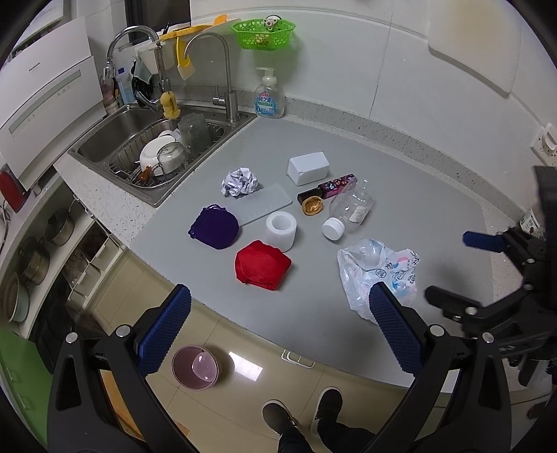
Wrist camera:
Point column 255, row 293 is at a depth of 11.1 inches.
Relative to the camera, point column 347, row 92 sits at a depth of 17.9 inches.
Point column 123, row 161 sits 20.6 inches from the camera.
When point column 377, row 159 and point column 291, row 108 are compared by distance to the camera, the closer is point column 377, row 159.
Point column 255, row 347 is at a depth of 36.5 inches.
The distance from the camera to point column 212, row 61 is 20.6 inches.
